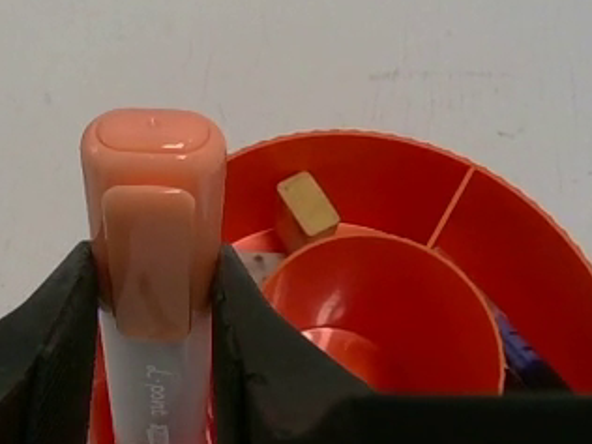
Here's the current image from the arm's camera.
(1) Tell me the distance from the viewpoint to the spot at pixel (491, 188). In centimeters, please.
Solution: The spot at pixel (491, 188) sits about 23.0 cm away.
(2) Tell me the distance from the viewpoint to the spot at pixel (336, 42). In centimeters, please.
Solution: The spot at pixel (336, 42) sits about 36.2 cm away.
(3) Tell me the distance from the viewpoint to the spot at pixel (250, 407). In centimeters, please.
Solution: The spot at pixel (250, 407) sits about 7.5 cm away.
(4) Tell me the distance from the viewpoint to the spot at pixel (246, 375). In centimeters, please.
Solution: The spot at pixel (246, 375) sits about 8.6 cm away.
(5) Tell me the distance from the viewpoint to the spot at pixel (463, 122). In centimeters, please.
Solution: The spot at pixel (463, 122) sits about 34.9 cm away.
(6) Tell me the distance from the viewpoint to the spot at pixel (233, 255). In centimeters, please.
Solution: The spot at pixel (233, 255) sits about 14.1 cm away.
